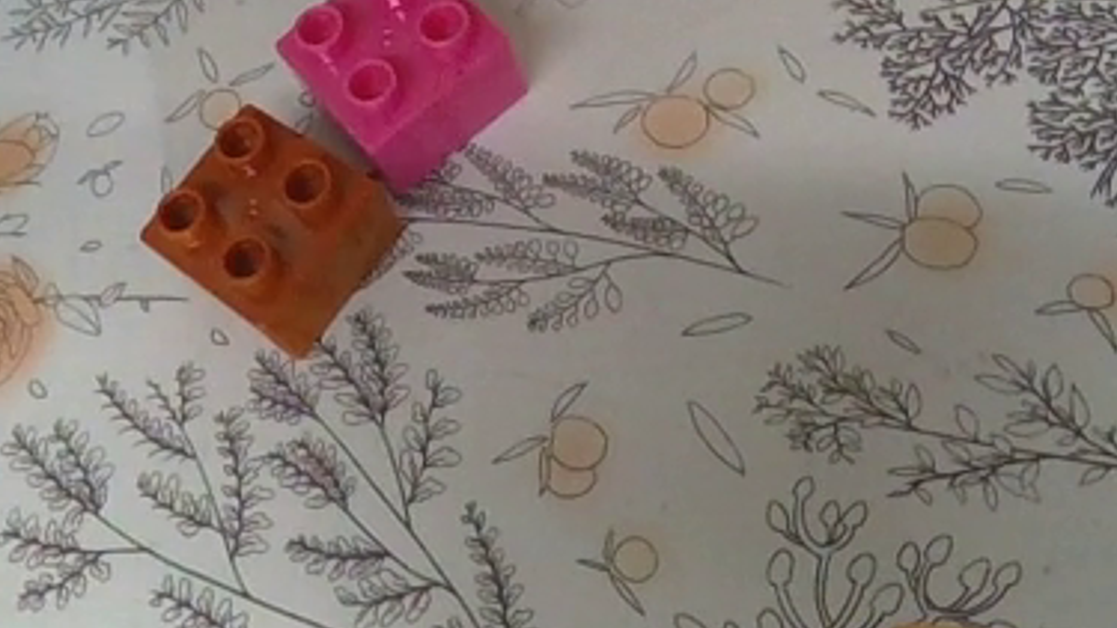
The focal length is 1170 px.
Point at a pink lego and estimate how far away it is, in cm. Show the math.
Location: (400, 63)
Edge pixels: (336, 120), (475, 3)
Apparent span = sqrt((475 - 336)**2 + (120 - 3)**2) = 182 px
Physical span ~ 3.1 cm
Depth = focal length * physical span / apparent span = 1170 * 3.1 / 182 = 19.9 cm
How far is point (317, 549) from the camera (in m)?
0.194
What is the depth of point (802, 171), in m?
0.196
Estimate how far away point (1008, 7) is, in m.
0.197
